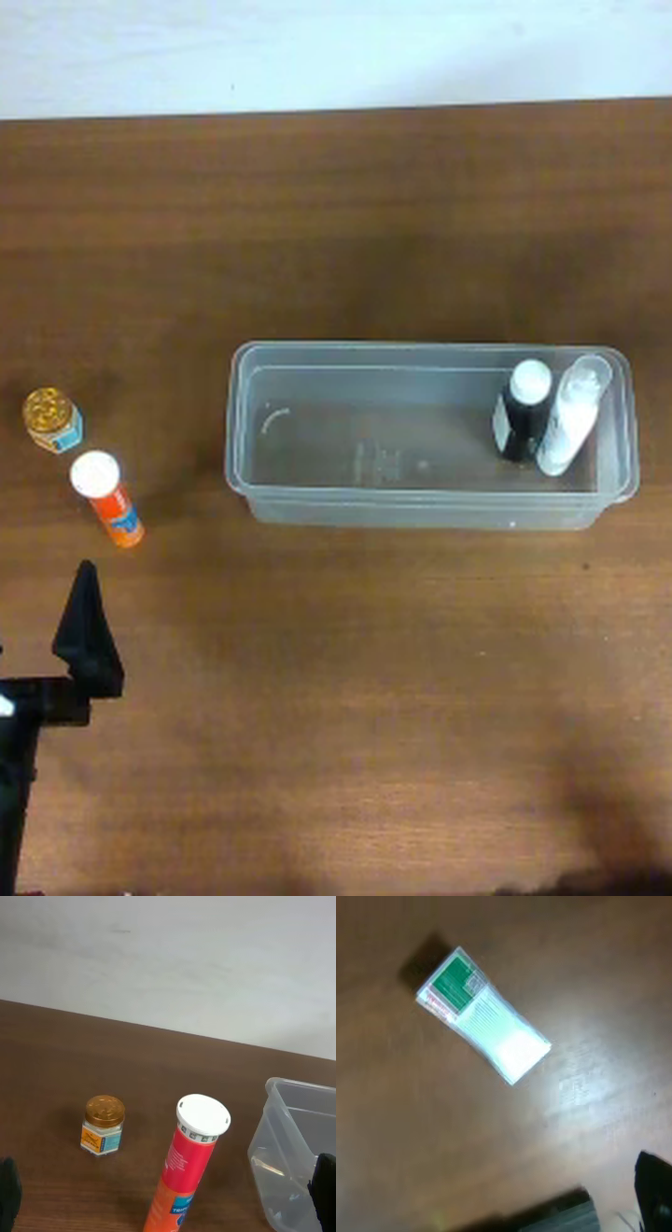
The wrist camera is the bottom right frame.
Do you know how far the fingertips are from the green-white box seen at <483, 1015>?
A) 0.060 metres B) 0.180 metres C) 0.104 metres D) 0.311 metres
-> B) 0.180 metres
